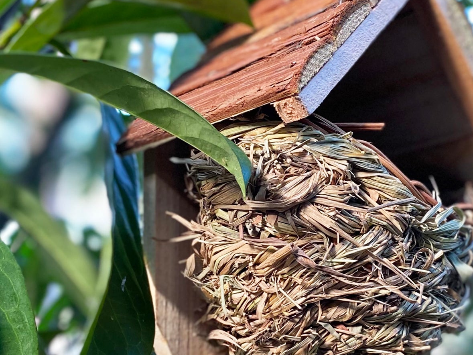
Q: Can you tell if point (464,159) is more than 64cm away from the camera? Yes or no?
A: No
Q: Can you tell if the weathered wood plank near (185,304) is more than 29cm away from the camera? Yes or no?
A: Yes
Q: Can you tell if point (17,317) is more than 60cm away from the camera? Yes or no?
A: No
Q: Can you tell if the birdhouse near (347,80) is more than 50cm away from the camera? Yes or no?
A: No
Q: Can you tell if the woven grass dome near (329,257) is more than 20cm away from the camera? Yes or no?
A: Yes
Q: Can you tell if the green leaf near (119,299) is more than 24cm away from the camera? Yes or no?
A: Yes
